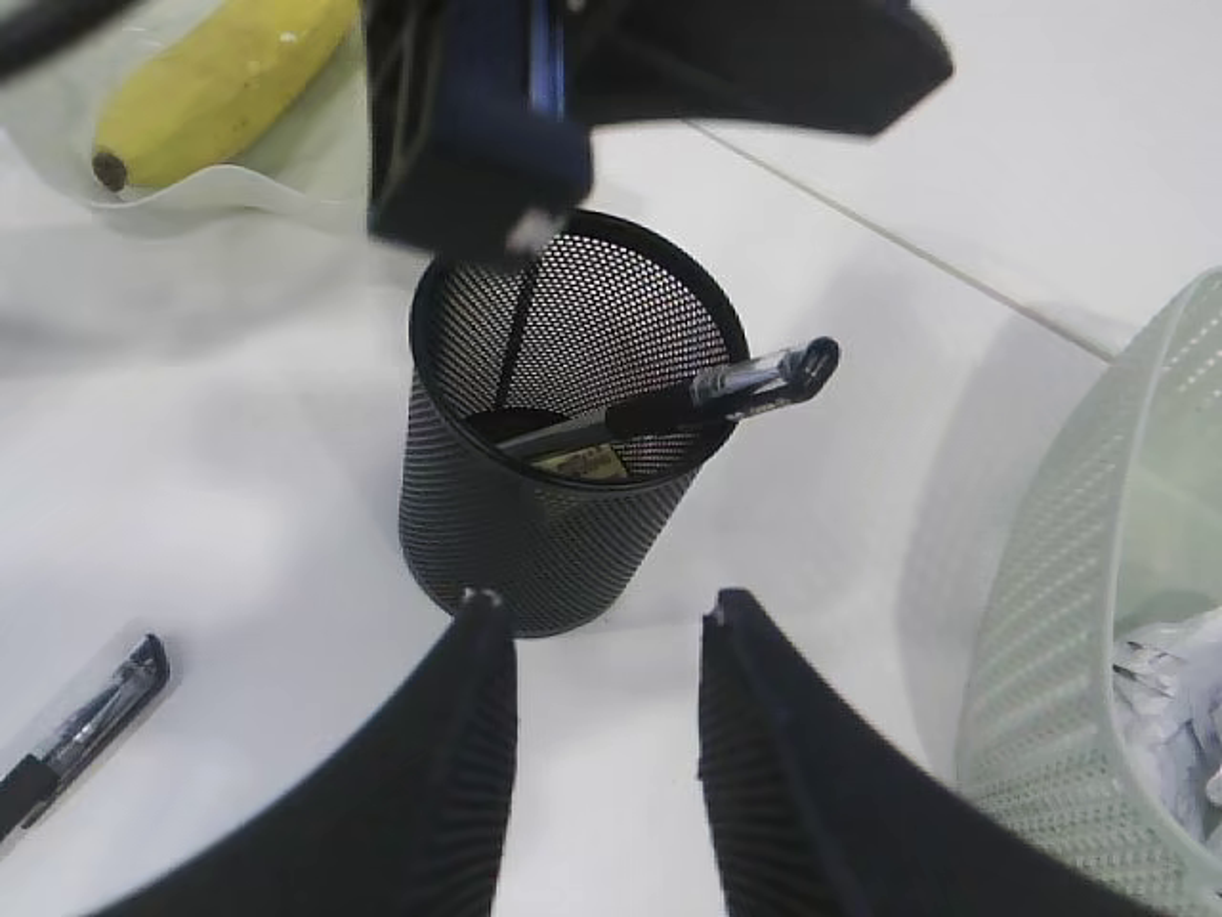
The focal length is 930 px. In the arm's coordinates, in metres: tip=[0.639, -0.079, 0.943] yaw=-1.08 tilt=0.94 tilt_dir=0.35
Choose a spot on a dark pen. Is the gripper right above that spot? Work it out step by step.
Dark pen: pixel (669, 404)
Going straight down, the gripper lands at: (486, 791)
Offset right in the image ~ 0.031 m
Offset up in the image ~ 0.075 m
Image right, in the arm's axes = (cos(yaw), sin(yaw)) = (cos(-1.08), sin(-1.08)) = (0.471, -0.882)
Image up, in the arm's axes = (-sin(yaw), cos(yaw)) = (0.882, 0.471)
Move = offset right * image right + offset up * image up = 0.031 * (0.471, -0.882) + 0.075 * (0.882, 0.471) = (0.081, 0.008) m
New position = tip + move = (0.639, -0.079) + (0.081, 0.008) = (0.720, -0.071) m
Distance to move = sqrt(0.081**2 + 0.008**2) = 0.081 m
Lined up (within 0.02 m)? 0.081 >= 0.02, so no
